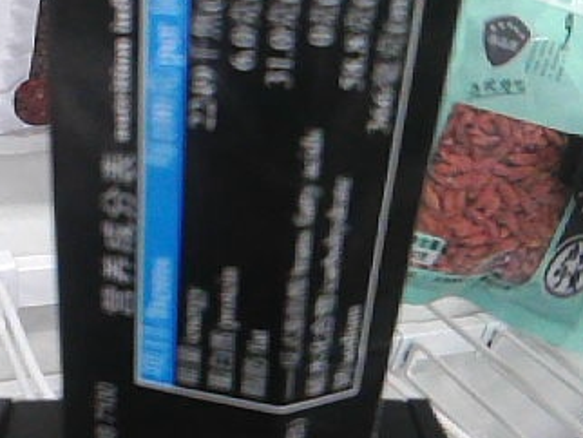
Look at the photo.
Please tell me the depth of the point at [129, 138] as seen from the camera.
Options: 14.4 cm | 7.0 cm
7.0 cm
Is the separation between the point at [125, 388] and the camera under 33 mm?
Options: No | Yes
No
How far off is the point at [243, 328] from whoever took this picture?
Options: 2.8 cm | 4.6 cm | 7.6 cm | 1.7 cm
7.6 cm
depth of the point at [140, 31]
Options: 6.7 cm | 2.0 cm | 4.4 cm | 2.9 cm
6.7 cm
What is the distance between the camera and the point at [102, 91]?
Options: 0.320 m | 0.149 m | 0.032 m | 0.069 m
0.069 m
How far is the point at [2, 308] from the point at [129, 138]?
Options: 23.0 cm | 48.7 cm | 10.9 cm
48.7 cm
